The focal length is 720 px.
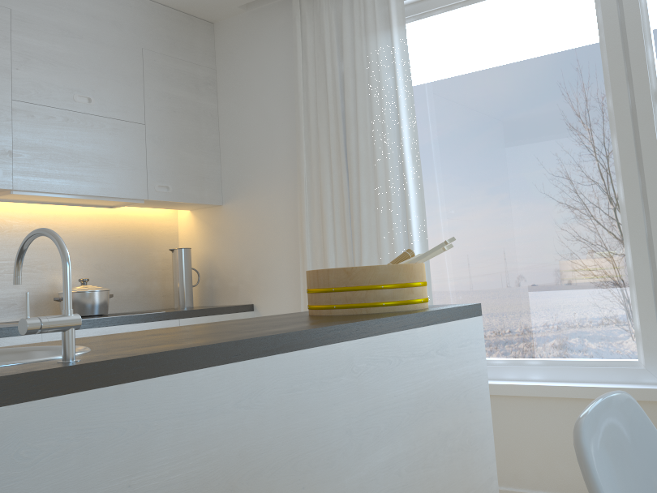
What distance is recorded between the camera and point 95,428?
108cm

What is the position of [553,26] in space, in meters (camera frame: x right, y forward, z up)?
(1.05, 3.32, 1.03)

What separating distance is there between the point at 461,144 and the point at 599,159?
0.65 m

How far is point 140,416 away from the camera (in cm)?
115

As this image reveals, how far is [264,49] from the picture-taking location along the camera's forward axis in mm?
4157

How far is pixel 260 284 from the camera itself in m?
4.16

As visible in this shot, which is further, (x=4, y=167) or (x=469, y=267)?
(x=469, y=267)

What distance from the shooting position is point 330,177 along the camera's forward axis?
3.82 metres

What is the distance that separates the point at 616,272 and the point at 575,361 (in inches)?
16.9

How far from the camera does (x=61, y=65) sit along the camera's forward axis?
3.42m

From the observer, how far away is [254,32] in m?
4.20

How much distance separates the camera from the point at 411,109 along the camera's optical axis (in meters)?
3.60

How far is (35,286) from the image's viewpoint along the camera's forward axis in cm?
366

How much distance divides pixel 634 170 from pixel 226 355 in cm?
238

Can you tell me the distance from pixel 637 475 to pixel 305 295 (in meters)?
3.08

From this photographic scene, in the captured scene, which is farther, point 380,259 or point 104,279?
point 104,279

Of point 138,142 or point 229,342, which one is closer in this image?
point 229,342

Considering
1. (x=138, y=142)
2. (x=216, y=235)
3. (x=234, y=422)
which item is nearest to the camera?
(x=234, y=422)

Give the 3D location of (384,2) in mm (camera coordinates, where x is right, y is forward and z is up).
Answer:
(291, 3676, 1275)

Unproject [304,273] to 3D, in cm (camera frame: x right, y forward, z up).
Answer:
(-13, 389, -14)

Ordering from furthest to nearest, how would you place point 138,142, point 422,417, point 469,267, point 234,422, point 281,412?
point 138,142
point 469,267
point 422,417
point 281,412
point 234,422

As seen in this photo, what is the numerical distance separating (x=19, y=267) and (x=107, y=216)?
2.99 m

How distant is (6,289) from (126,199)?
735 millimetres
